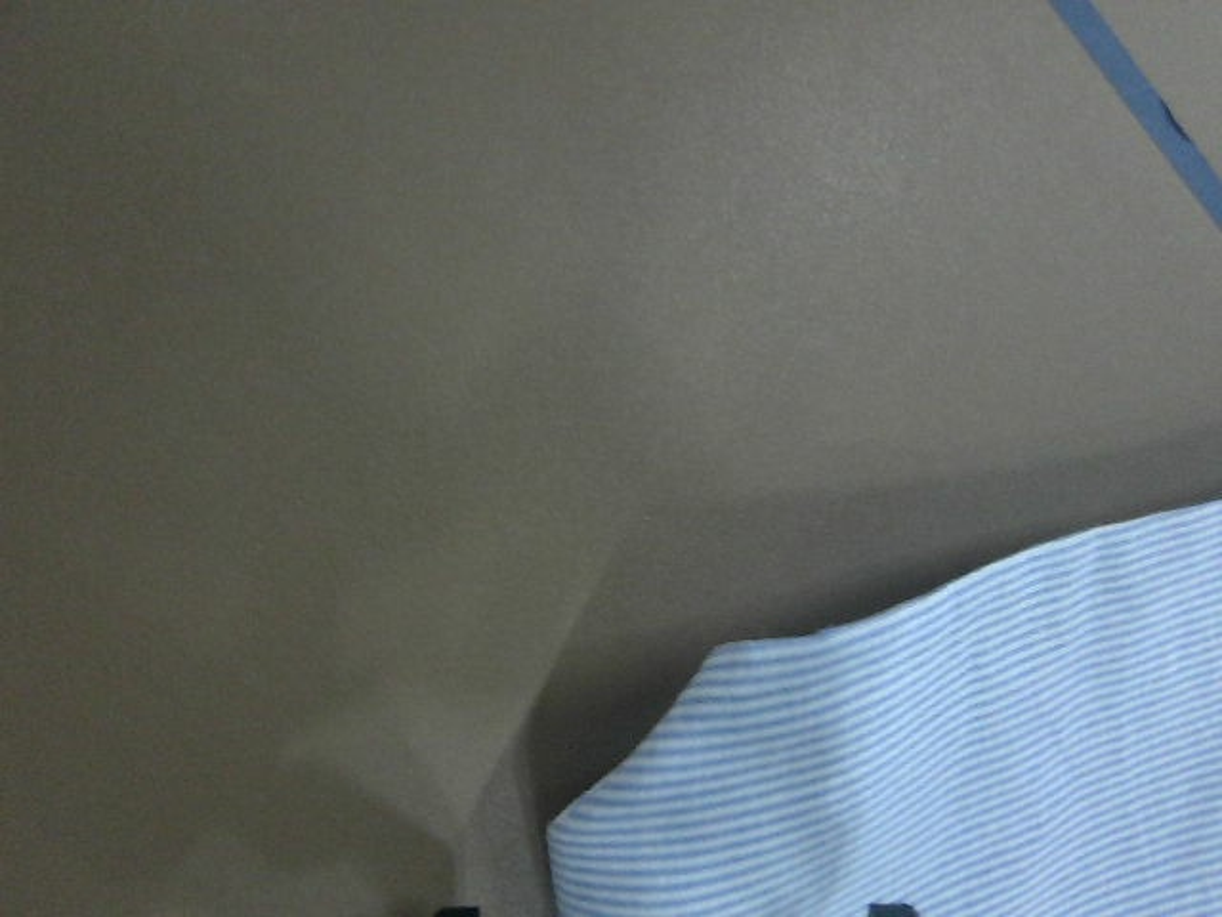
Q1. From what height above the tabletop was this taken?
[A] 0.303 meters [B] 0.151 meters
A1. B

